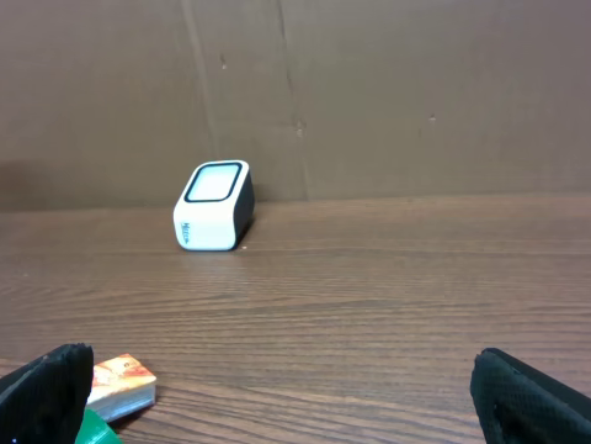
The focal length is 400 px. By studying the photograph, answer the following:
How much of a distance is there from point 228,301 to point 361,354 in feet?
0.531

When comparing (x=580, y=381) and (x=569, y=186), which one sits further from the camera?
(x=569, y=186)

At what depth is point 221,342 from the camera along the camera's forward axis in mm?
377

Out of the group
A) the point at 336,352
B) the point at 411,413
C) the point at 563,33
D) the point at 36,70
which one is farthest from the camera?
the point at 36,70

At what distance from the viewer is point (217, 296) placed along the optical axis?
0.445 meters

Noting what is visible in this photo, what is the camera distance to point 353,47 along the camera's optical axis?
0.538 m

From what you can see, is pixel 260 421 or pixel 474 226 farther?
pixel 474 226

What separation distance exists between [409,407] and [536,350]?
117mm

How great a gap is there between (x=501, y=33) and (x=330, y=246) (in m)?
0.335

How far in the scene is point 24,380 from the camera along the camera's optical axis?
0.071 metres

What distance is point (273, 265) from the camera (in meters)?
0.488

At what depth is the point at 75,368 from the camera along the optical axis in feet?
0.289

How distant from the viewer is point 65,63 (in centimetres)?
64.8

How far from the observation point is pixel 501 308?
14.43 inches

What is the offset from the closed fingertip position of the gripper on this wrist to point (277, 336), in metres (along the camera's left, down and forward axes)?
(0.014, 0.073, 0.281)

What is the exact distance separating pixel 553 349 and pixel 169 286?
0.390m

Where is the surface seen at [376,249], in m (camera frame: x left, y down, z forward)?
(-0.098, 0.034, 0.489)

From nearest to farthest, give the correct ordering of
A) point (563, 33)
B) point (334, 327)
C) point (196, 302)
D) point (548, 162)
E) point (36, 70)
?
1. point (334, 327)
2. point (196, 302)
3. point (563, 33)
4. point (548, 162)
5. point (36, 70)

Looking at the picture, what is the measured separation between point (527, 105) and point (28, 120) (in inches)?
32.22

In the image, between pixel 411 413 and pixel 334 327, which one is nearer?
pixel 411 413

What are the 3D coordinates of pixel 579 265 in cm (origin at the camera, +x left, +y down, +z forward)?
(-28.6, 4.4, 40.8)

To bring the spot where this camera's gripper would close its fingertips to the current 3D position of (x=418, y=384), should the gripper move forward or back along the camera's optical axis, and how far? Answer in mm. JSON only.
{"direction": "forward", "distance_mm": 212}

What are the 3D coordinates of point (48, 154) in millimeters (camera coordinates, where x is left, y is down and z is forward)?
(471, -128, 742)

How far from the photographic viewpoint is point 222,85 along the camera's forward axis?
604 millimetres

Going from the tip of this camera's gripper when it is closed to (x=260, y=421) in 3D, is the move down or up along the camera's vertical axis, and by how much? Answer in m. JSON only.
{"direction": "down", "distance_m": 0.113}

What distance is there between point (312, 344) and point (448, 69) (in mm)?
396

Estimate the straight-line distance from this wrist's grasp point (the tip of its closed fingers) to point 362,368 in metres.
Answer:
0.254
